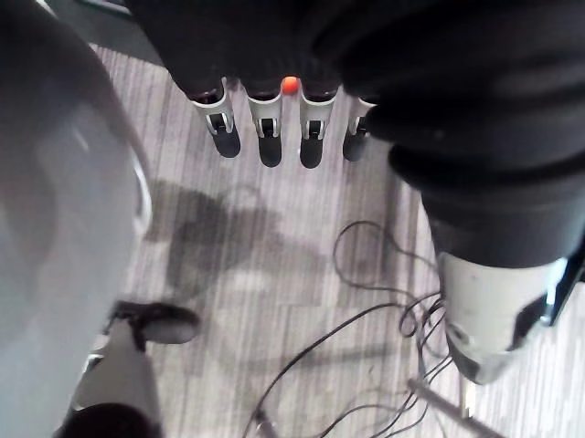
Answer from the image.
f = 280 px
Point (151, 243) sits 52.8cm from the camera.
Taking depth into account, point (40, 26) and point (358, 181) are 59.5cm apart.
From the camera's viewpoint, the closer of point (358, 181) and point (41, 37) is point (41, 37).
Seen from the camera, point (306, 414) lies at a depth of 62.3cm.
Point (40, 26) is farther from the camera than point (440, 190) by 6.9cm.
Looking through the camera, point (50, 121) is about 14.0cm away.
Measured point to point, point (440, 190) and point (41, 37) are 19.6cm apart.
